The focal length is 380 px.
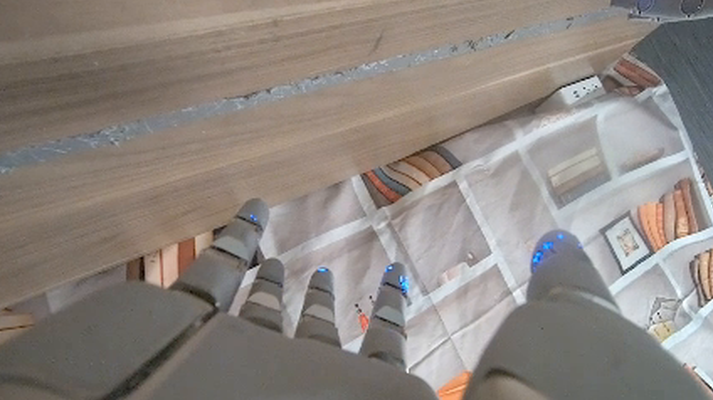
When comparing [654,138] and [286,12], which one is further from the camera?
[654,138]

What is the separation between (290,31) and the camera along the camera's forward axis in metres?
0.269

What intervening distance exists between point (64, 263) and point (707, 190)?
1116mm

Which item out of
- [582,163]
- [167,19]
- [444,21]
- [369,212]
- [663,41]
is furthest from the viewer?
[663,41]

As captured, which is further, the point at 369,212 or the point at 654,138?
the point at 654,138

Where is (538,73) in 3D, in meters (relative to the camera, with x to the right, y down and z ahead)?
(0.290, -0.183, 0.610)

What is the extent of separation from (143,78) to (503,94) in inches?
21.18

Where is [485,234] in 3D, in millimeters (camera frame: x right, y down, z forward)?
(220, 56, 630)

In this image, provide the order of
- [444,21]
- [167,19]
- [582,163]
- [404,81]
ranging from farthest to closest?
[582,163]
[404,81]
[444,21]
[167,19]

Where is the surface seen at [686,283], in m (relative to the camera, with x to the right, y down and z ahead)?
(0.669, 0.156, 0.716)

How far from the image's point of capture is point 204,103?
290 mm

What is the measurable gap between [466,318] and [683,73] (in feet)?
7.136

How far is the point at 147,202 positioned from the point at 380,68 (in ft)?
0.820

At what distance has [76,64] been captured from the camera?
0.214m

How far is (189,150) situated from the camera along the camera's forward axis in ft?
1.088

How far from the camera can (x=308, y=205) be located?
1.903 feet

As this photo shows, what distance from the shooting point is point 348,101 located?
39.2 centimetres

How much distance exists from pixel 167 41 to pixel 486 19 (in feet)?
0.949

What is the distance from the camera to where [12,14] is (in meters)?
0.180

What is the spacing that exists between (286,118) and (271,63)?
3.05 inches

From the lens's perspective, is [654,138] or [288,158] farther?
[654,138]

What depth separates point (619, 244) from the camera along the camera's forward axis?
2.336ft

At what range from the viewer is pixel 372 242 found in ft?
1.926
